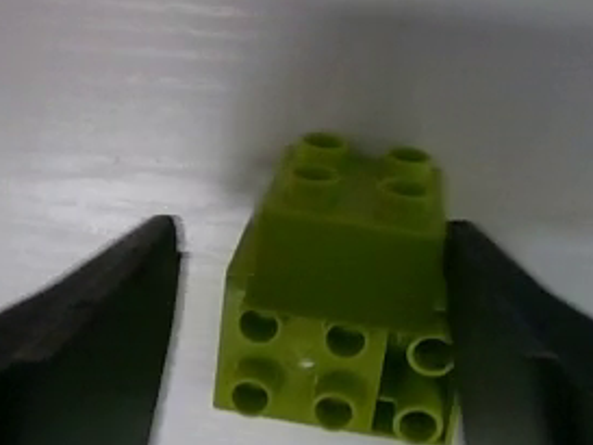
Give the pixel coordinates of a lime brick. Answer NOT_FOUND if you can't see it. (333, 289)
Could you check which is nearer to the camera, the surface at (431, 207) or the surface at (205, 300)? The surface at (431, 207).
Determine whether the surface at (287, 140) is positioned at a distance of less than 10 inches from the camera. Yep.
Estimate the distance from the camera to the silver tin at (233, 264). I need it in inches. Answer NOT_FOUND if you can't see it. NOT_FOUND
